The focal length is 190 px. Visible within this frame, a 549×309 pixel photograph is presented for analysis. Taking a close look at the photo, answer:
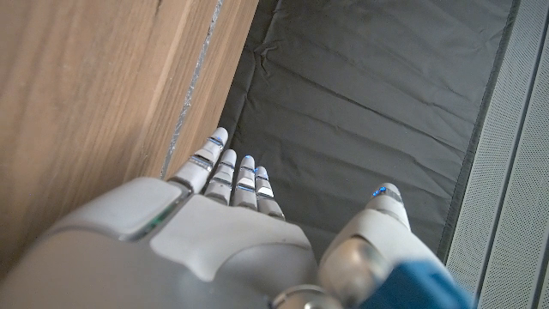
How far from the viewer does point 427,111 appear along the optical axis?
63.3 cm

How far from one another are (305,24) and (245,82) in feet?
0.801

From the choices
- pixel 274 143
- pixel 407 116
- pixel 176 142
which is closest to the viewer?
pixel 176 142

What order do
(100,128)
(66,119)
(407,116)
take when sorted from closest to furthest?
1. (66,119)
2. (100,128)
3. (407,116)

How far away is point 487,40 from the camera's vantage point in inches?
26.12

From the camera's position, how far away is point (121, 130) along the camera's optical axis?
16.2 cm

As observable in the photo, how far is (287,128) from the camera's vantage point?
56.2 cm

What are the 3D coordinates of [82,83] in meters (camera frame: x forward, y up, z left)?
(0.116, 0.043, 0.118)

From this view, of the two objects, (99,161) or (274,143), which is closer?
(99,161)

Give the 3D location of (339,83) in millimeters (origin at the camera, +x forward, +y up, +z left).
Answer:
(585, 219, -188)

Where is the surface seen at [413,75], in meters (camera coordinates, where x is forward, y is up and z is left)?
(0.623, 0.256, -0.443)

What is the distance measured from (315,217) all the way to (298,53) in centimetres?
45.2

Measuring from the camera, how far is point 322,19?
57.7 centimetres

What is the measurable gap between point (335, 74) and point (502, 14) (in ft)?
2.138

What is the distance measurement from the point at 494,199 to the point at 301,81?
140.1 cm

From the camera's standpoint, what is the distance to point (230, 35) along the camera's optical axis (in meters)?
0.383

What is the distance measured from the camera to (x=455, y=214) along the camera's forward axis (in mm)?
652

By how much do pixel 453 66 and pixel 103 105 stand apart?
0.914 metres

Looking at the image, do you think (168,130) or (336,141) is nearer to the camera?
(168,130)

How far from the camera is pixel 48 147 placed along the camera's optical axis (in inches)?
4.28

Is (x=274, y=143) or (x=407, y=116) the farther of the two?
(x=407, y=116)

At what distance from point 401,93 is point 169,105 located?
26.42 inches

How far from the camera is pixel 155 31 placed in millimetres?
165
